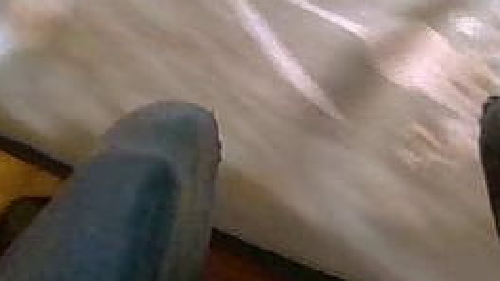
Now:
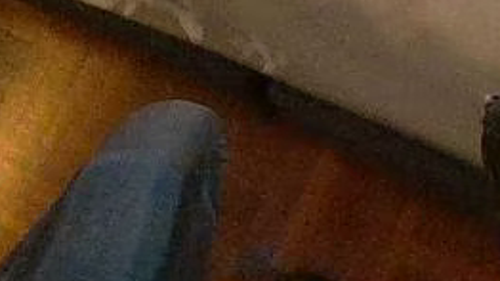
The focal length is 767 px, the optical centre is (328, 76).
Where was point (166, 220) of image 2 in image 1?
on the gripper
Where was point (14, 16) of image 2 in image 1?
out of view
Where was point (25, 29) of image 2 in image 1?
out of view
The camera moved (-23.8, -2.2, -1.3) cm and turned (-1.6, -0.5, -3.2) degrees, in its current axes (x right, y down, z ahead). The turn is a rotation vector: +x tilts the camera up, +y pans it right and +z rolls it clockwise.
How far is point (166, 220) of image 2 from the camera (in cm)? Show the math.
Match in image 1: it moves with the camera, so can't triangulate
Depth by eye: about 6.8 cm
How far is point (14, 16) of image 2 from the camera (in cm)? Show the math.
Match in image 1: out of view, so can't triangulate
Depth by eye: about 72.2 cm
